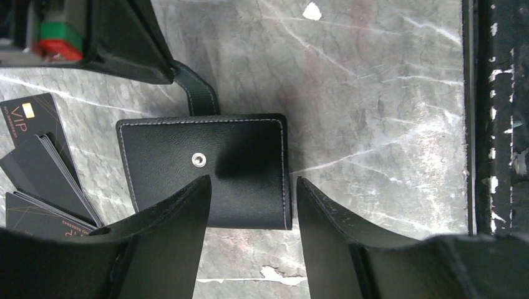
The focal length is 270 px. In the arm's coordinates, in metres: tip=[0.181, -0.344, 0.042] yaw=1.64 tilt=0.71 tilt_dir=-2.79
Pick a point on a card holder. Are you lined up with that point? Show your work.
Card holder: at (228, 147)
Spot straight below the gripper: (258, 176)
Gap right in the picture: about -0.017 m
Gap up in the picture: about 0.017 m
Picture right, in the arm's axes = (cos(yaw), sin(yaw)) = (cos(1.64), sin(1.64)) = (-0.069, 0.998)
Picture up, in the arm's axes = (-sin(yaw), cos(yaw)) = (-0.998, -0.069)
Move = gap right * picture right + gap up * picture up = -0.017 * (-0.069, 0.998) + 0.017 * (-0.998, -0.069) = (-0.016, -0.018) m
Goal = tip + move = (0.181, -0.344) + (-0.016, -0.018) = (0.165, -0.362) m
Distance to move = sqrt((-0.016)^2 + (-0.018)^2) = 0.024 m
Lined up (within 0.02 m)? 0.024 >= 0.02, so no
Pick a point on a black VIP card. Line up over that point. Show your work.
Black VIP card: at (30, 113)
Spot straight below the gripper: (258, 176)
Gap right in the picture: about -0.187 m
Gap up in the picture: about 0.032 m
Picture right, in the arm's axes = (cos(yaw), sin(yaw)) = (cos(1.64), sin(1.64)) = (-0.069, 0.998)
Picture up, in the arm's axes = (-sin(yaw), cos(yaw)) = (-0.998, -0.069)
Move = gap right * picture right + gap up * picture up = -0.187 * (-0.069, 0.998) + 0.032 * (-0.998, -0.069) = (-0.019, -0.189) m
Goal = tip + move = (0.181, -0.344) + (-0.019, -0.189) = (0.162, -0.533) m
Distance to move = sqrt((-0.019)^2 + (-0.189)^2) = 0.190 m
Lined up already (within 0.02 m)? 0.190 >= 0.02, so no
